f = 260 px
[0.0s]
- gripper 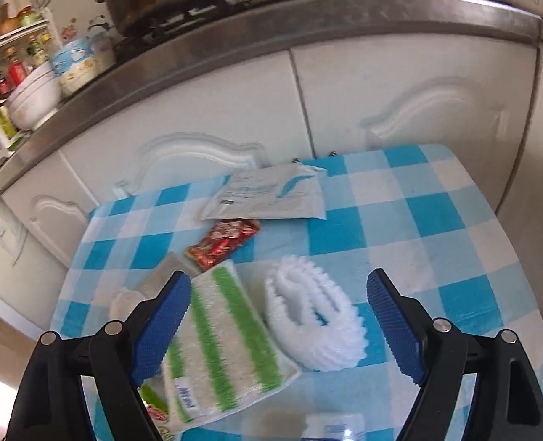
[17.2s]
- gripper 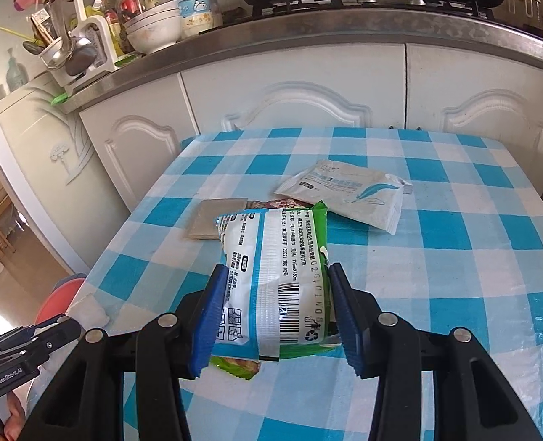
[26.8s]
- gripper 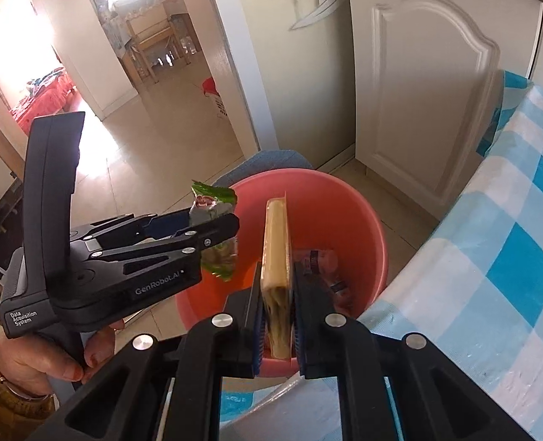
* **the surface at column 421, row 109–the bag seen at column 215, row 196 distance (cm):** 50.7
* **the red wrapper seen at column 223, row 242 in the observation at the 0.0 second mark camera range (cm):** 26.1
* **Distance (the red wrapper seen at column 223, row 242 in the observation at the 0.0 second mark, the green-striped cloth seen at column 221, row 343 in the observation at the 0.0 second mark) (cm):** 11.7
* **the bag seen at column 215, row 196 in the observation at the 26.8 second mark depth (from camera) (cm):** 20.1
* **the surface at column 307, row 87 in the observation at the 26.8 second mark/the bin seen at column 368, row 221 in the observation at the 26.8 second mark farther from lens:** surface at column 307, row 87 in the observation at the 26.8 second mark
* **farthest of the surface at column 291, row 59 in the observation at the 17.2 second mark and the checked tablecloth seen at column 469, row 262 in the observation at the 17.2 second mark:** surface at column 291, row 59 in the observation at the 17.2 second mark
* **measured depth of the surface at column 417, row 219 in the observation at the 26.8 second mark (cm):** 74.1
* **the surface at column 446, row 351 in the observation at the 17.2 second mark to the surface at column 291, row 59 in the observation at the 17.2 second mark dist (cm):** 43.4
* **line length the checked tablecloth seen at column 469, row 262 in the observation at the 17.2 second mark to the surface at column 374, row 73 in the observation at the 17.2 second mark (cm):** 32.1
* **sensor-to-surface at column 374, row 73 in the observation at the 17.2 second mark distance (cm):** 34.7
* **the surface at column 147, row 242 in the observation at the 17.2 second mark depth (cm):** 29.5
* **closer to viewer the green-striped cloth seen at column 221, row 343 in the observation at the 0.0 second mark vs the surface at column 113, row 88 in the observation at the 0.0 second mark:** green-striped cloth seen at column 221, row 343 in the observation at the 0.0 second mark
